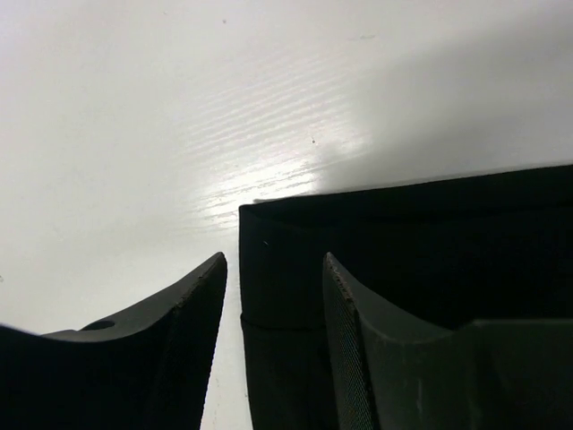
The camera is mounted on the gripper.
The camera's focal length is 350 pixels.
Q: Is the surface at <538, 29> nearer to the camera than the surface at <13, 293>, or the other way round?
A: surface at <538, 29>
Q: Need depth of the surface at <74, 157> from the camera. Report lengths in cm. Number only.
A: 23.9
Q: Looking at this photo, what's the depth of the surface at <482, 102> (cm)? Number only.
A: 17.0
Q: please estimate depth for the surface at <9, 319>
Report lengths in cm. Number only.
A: 28.9
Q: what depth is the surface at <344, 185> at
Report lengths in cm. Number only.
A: 19.5
